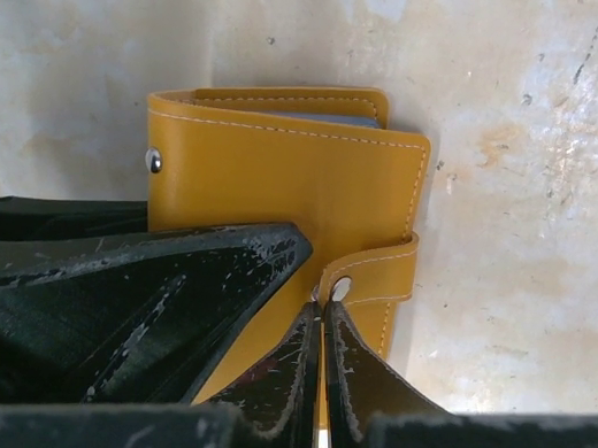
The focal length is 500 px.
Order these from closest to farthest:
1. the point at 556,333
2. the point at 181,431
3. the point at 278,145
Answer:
the point at 181,431 < the point at 278,145 < the point at 556,333

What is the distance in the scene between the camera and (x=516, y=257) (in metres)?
0.16

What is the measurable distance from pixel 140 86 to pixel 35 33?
0.04m

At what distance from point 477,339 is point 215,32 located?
0.14 m

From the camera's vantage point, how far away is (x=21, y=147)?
0.19m

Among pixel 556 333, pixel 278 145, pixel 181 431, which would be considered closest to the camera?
pixel 181 431

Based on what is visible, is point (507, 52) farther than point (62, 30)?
No

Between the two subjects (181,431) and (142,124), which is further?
(142,124)

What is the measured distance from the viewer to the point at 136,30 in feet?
0.53

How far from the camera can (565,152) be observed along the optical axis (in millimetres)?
145

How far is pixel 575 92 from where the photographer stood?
13.9 cm

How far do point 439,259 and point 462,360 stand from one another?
0.04 m

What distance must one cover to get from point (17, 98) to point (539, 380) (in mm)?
211

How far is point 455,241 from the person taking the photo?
0.533 ft

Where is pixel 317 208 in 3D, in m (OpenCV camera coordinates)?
(0.006, -0.004, 0.144)

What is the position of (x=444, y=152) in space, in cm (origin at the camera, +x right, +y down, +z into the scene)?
(4.6, -2.2, 15.3)

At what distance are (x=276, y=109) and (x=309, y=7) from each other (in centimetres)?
3.2

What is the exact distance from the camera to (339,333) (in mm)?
112

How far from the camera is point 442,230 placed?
16.2cm

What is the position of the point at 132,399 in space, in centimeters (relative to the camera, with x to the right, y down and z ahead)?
(-4.3, 4.6, 13.1)

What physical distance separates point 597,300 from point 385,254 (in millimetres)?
76

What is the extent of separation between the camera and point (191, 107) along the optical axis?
0.13 metres

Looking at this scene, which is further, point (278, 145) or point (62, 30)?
point (62, 30)
